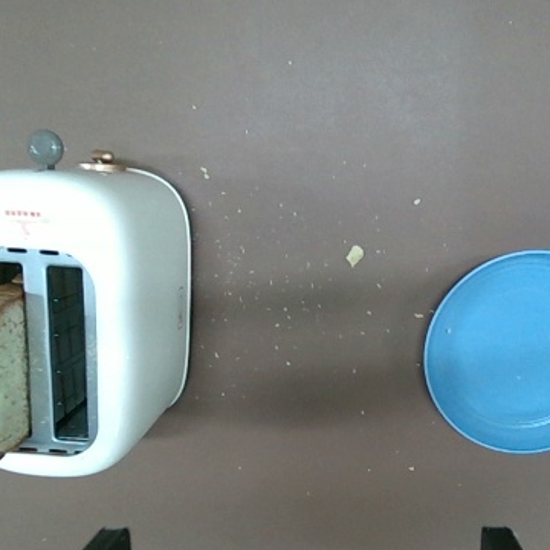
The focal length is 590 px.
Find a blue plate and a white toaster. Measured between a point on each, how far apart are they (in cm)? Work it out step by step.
Blue plate: pixel (532, 333), depth ≈ 56.4 cm
White toaster: pixel (93, 234), depth ≈ 39.2 cm
Gap in the image plane ≈ 35.2 cm
Depth gap = 56.4 − 39.2 = 17.2 cm
Straight-line distance = √(gap in the image plane² + depth gap²) = √(35.2² + 17.2²) = 39.2 cm
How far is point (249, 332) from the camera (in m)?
0.572
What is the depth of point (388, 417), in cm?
59.2
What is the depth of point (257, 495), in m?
0.614
